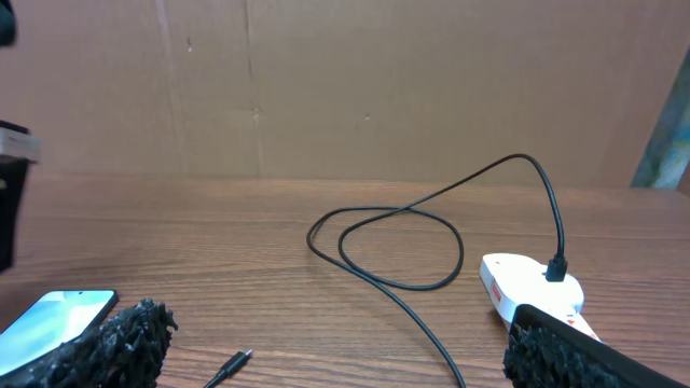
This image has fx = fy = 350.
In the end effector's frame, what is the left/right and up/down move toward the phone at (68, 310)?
left 26.6 centimetres / down 17.2 centimetres
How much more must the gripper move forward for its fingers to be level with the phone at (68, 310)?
18.4 centimetres
